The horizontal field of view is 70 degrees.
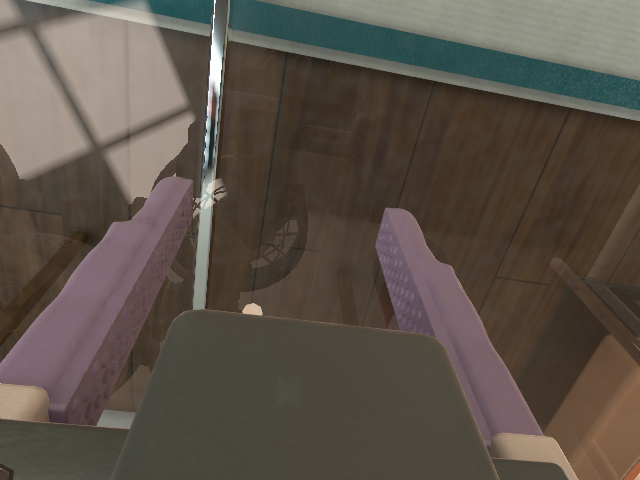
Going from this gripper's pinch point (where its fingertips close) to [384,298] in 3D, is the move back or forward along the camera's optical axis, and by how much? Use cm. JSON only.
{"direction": "forward", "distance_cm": 2.3}

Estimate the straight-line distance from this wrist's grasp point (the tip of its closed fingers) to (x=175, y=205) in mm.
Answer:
43

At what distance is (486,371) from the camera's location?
0.096m

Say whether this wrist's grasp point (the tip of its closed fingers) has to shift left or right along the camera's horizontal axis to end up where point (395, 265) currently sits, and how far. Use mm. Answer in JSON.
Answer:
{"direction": "right", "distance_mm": 36}

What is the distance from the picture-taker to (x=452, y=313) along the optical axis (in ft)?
0.370

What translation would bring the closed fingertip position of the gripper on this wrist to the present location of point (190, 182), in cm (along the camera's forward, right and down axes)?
(-1.1, -3.3, -1.0)

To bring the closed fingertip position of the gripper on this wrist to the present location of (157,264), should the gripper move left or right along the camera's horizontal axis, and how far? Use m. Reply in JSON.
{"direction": "left", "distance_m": 0.032}

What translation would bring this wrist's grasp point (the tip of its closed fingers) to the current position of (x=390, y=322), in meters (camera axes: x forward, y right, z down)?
(0.011, 0.039, 0.042)

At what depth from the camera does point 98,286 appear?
0.099 m

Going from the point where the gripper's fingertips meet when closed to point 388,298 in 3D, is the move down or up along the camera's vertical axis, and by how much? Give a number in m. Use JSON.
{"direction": "down", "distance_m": 0.034}

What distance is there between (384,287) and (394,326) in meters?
0.023

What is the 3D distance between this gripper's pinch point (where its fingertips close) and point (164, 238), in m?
0.053

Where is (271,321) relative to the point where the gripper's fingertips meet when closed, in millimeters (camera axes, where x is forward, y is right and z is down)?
(-118, 6, 19)

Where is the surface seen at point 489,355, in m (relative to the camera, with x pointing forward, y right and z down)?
(0.102, 0.038, 0.026)

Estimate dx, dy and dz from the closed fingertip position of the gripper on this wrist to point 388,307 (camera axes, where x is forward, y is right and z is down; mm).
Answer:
(16, 39, 37)

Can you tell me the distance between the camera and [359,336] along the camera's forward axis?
5.0cm

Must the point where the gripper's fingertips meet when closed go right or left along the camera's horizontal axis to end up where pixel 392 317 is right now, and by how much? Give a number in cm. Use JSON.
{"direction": "right", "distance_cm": 4.0}
